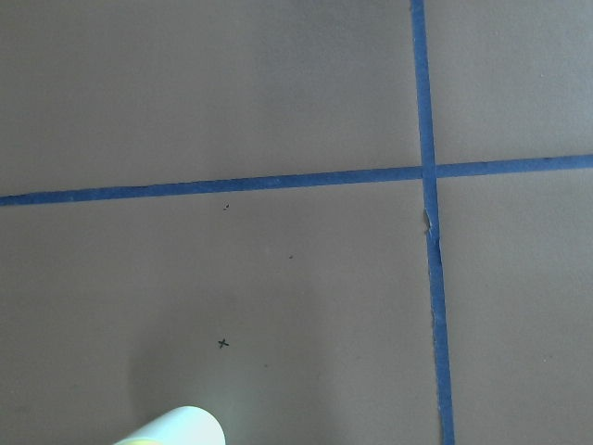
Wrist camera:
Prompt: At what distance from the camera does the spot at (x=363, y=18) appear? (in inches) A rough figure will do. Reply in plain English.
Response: Approximately 13 in.

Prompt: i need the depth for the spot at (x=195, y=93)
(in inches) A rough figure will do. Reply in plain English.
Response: 14 in or so.

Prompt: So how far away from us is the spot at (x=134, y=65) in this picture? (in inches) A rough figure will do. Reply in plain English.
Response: 14 in.

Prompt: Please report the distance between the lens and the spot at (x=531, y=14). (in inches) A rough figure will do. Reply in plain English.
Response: Looks like 13 in.

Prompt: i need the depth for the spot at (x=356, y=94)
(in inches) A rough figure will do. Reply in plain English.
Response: The depth is 13 in.

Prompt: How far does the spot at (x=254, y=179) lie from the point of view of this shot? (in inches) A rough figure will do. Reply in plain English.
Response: Depth: 13 in.

